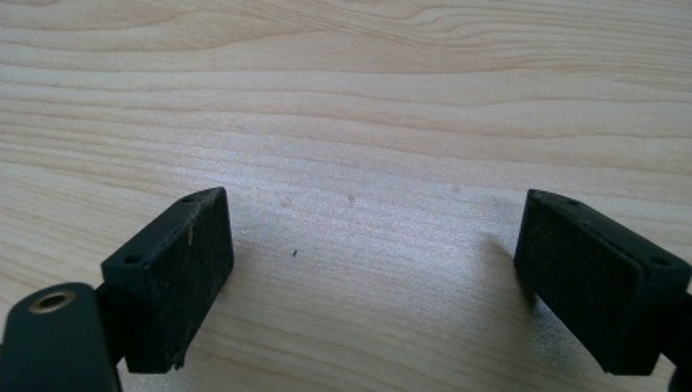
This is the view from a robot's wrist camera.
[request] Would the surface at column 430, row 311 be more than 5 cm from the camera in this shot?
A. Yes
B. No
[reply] A
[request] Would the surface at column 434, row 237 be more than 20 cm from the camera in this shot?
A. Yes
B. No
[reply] B
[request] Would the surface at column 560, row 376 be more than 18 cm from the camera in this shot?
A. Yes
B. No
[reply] B
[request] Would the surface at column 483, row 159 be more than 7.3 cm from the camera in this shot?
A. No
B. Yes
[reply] B
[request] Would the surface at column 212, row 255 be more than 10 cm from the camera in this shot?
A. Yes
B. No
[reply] B
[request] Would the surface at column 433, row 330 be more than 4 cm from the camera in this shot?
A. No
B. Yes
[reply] B
